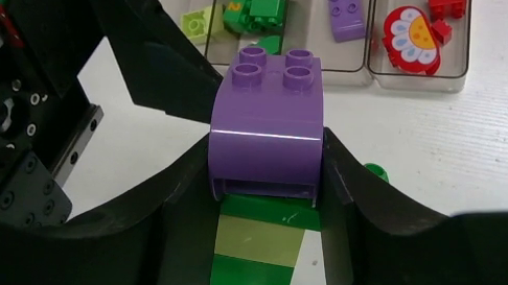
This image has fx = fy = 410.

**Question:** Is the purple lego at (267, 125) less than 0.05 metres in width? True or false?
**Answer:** True.

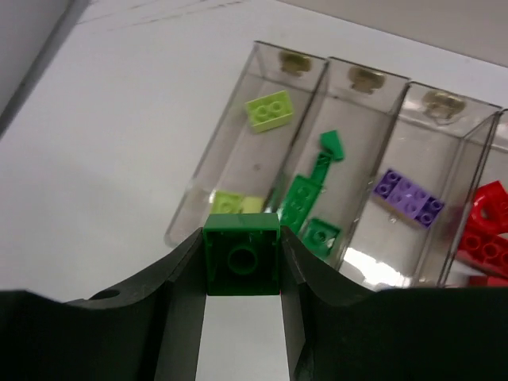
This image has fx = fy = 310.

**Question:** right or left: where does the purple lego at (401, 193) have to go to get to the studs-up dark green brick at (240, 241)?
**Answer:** Left.

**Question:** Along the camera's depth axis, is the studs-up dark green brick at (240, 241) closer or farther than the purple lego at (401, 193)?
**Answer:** Closer.

